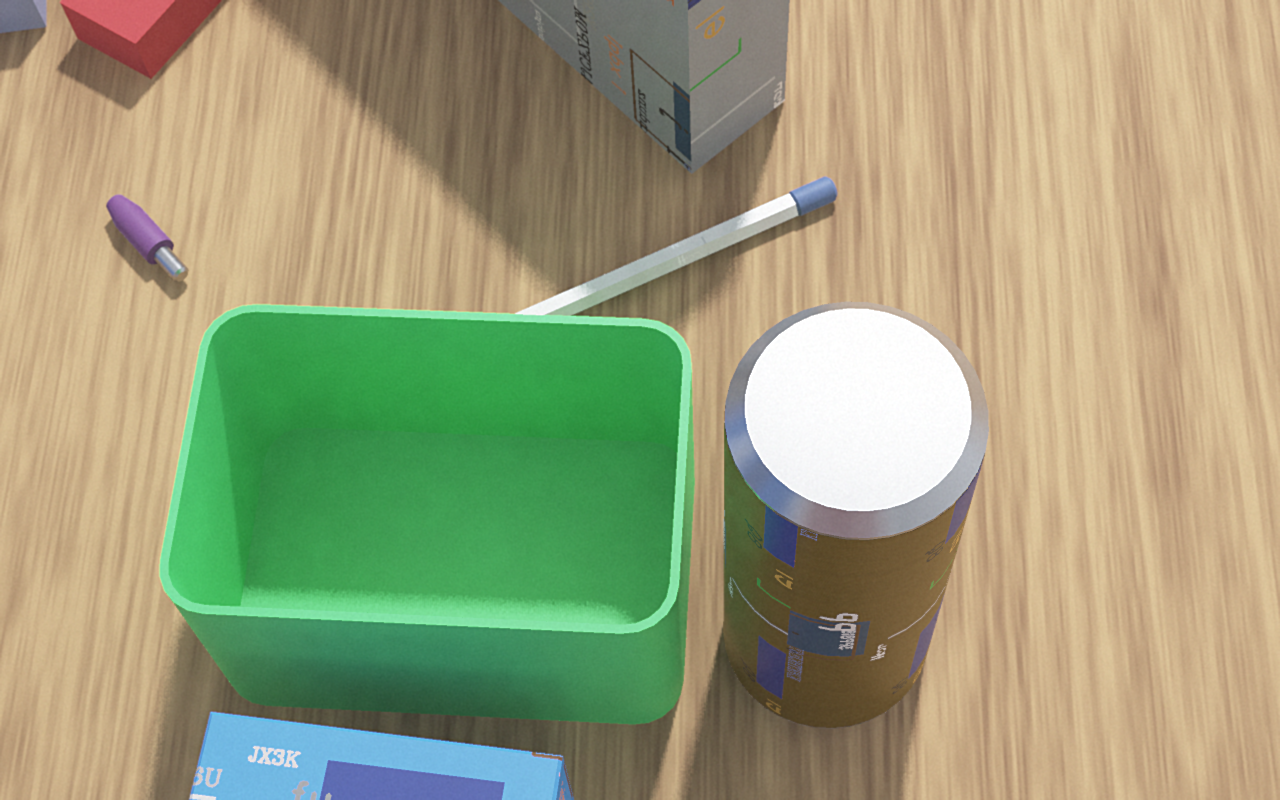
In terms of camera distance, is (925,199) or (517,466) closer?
(517,466)

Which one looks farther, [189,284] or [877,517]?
[189,284]

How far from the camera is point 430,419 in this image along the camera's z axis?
1.726 feet

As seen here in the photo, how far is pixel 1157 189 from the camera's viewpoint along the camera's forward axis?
564mm

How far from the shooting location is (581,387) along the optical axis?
50.3cm

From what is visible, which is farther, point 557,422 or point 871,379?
point 557,422

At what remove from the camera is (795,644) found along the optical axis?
1.447ft

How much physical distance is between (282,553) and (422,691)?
6.3 centimetres

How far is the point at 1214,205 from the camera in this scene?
22.08 inches

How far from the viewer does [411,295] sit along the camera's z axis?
0.557 metres

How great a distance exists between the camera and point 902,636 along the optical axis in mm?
440

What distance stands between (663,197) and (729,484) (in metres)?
0.183

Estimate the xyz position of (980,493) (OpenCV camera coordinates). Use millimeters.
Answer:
(92, 25, 523)

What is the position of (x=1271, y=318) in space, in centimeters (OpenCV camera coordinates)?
(17.7, -2.3, 54.4)

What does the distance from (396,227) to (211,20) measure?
3.89 inches

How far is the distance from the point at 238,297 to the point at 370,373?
0.247 ft

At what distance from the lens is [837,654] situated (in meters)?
0.440
